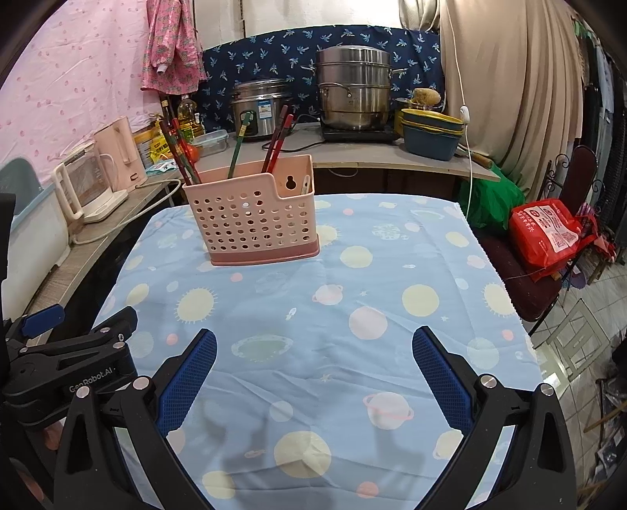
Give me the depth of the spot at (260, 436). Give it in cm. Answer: 19.2 centimetres.
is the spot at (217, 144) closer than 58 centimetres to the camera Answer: No.
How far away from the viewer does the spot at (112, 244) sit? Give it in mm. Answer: 557 millimetres or so.
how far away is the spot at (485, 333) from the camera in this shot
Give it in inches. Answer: Roughly 9.8 inches.
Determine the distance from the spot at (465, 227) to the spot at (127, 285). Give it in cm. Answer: Around 68.2 centimetres, point to point.
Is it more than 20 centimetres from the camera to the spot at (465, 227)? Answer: Yes.
